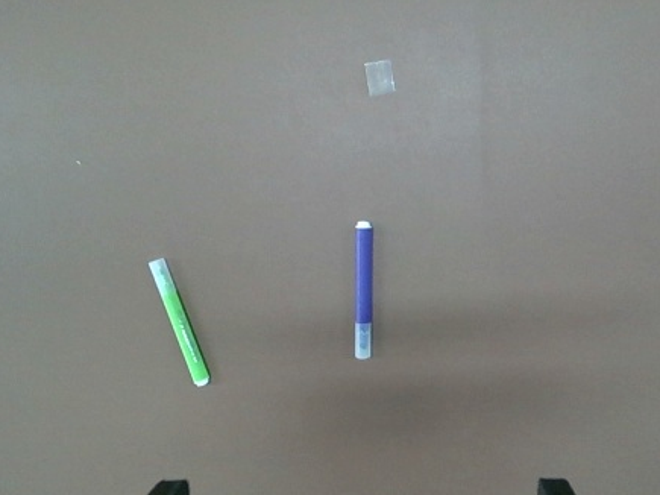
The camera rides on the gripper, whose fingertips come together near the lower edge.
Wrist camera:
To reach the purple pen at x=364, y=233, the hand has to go left.
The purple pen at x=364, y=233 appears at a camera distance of 55.3 centimeters.
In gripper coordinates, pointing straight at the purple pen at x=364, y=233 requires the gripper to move up.
